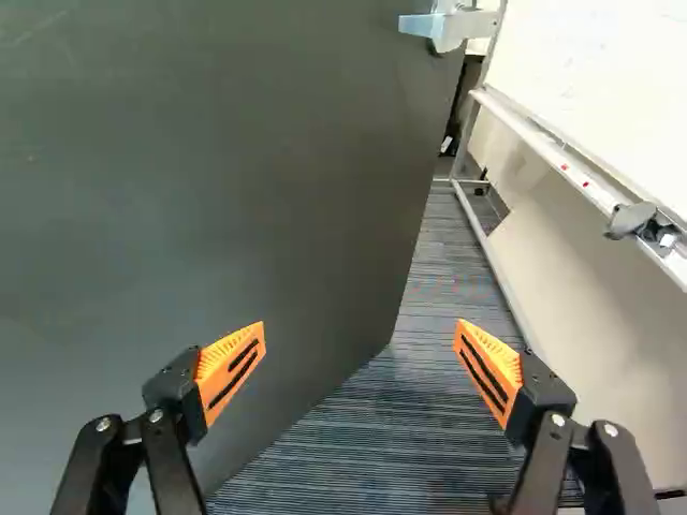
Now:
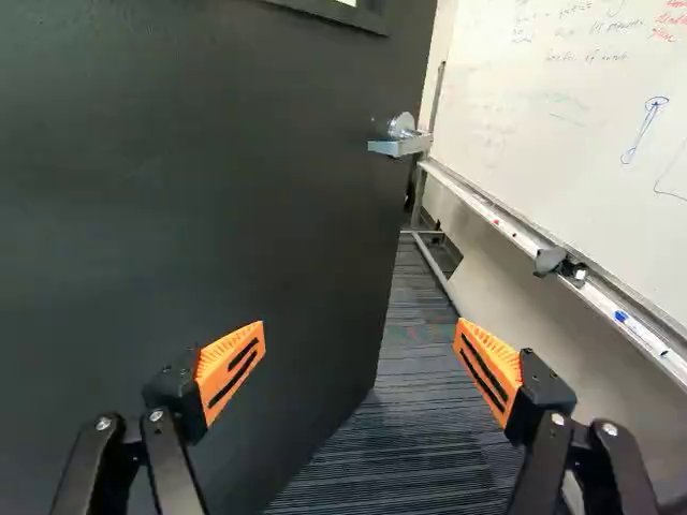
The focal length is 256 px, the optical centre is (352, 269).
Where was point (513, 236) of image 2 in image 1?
[584, 186]
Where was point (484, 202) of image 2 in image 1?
[552, 142]
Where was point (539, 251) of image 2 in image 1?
[617, 206]
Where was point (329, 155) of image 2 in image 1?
[341, 37]
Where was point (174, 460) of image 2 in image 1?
on the gripper
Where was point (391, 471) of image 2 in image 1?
[400, 424]
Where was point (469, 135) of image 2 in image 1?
[544, 50]
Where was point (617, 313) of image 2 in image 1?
out of view
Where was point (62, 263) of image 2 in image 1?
out of view
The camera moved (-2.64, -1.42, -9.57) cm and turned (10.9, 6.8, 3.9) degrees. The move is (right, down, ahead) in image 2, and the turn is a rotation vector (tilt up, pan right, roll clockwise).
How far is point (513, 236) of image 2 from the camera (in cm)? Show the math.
Same point in image 1: (584, 186)
Lens distortion: small
Corrected for the turn = (584, 186) rotated by (-10.9, -6.8, -3.9) degrees = (522, 230)
Disparity in x = 522 - 513 = 9 px, too small to triangulate
Depth by eye: about 90.7 cm
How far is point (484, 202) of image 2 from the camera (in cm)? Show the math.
Same point in image 1: (552, 142)
Lens distortion: small
Corrected for the turn = (552, 142) rotated by (-10.9, -6.8, -3.9) degrees = (489, 195)
Disparity in y = 195 - 202 = -7 px, too small to triangulate
Depth by eye: about 116.2 cm
